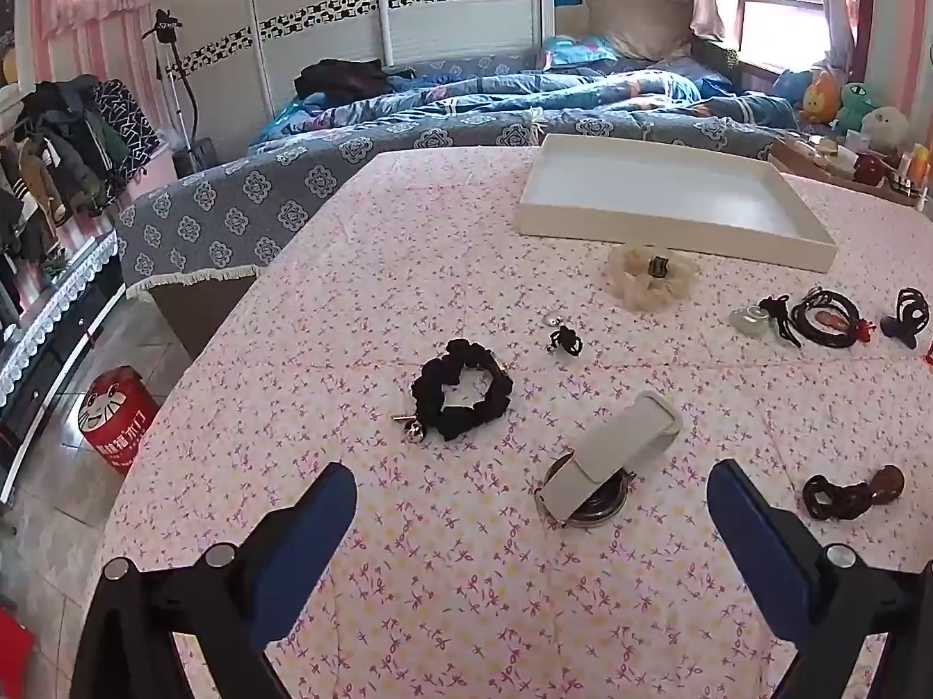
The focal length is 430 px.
A caption banner slides in from one edge of the photo. From which edge, bottom or top, must it come to cover the cream scrunchie near [651, 276] before the grey-strapped watch?
top
A vertical line starts at the photo's centre and slides sideways. To reach a side edge without ever crossing the grey-strapped watch, which way should it slide, left or right?
left
Would panning the wrist camera slightly left bring the grey-strapped watch nearer the image centre?
no
Suppose someone rolled the black scrunchie near [460, 394] directly at the cream scrunchie near [651, 276]. Would it head toward the right or left of the photo?
right
Could the gripper sweep through the whole left half of the photo and hit the cream scrunchie near [651, 276]?
no
If only the right half of the picture were blacked out, would the white tray near [676, 231] be mostly blacked out too?
yes
